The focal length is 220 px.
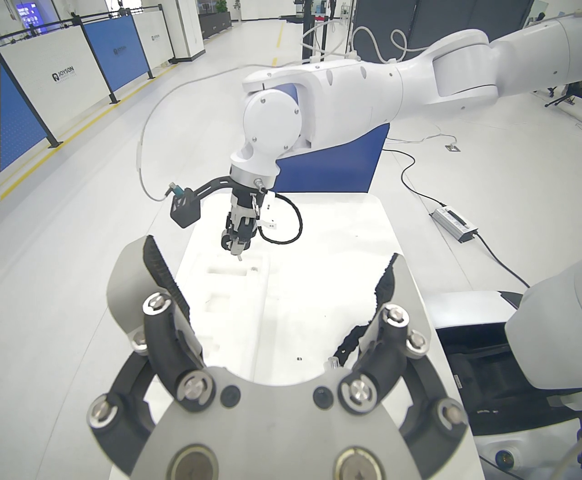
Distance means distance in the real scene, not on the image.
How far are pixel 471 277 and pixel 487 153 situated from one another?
1.773m

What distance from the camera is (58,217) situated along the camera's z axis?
1644 mm

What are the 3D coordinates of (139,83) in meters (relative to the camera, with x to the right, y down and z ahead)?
(-2.720, -3.148, 4.036)

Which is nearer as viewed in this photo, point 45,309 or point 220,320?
point 220,320

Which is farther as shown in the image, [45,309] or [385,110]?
[45,309]

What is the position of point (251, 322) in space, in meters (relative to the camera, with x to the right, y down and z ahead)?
(-0.054, 0.159, 0.438)

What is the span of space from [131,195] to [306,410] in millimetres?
2163

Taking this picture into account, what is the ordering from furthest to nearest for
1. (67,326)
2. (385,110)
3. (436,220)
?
1. (436,220)
2. (67,326)
3. (385,110)

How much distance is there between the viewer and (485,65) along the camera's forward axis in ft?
0.828

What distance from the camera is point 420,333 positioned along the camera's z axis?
3.20 inches

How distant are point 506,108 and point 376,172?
10.352 ft

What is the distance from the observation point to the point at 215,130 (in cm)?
248.6

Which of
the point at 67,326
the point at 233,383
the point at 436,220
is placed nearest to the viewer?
the point at 233,383

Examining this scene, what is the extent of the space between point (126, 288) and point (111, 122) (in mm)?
3943

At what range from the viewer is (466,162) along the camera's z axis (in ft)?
6.559

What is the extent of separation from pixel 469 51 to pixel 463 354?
2.880 ft

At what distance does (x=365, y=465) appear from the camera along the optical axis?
4.6cm

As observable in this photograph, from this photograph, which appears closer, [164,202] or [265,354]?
[265,354]

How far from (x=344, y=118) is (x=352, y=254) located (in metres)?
0.372

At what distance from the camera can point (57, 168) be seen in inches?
84.64

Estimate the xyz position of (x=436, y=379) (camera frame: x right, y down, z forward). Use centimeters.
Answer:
(5.5, 4.7, 7.2)

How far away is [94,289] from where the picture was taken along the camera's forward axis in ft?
4.045

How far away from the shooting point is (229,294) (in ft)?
1.600
